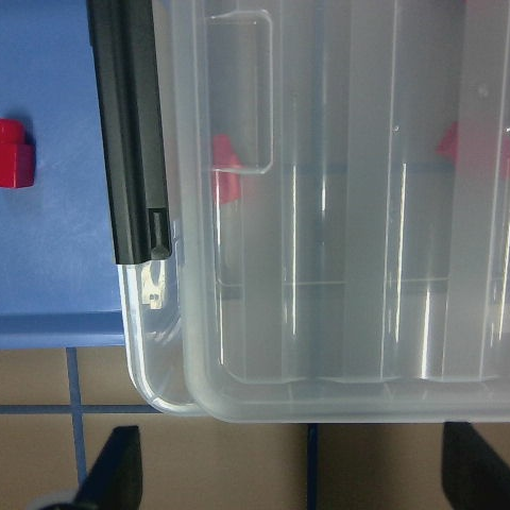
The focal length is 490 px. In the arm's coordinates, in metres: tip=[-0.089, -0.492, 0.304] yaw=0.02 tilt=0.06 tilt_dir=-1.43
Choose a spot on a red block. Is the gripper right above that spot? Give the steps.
Red block: at (7, 158)
Where the gripper would land: (263, 260)
Error right in the image ≈ -0.217 m
Error up in the image ≈ 0.097 m
Image right, in the arm's axes = (cos(yaw), sin(yaw)) = (cos(0.02), sin(0.02)) = (1.000, 0.020)
Image up, in the arm's axes = (-sin(yaw), cos(yaw)) = (-0.020, 1.000)
Move = error right × image right + error up × image up = -0.217 × (1.000, 0.020) + 0.097 × (-0.020, 1.000) = (-0.219, 0.093) m
New position = tip + move = (-0.089, -0.492) + (-0.219, 0.093) = (-0.308, -0.399) m
Distance to move = √((-0.219)² + 0.093²) = 0.238 m
Lined up (within 0.02 m)? 0.238 ≥ 0.02, so no
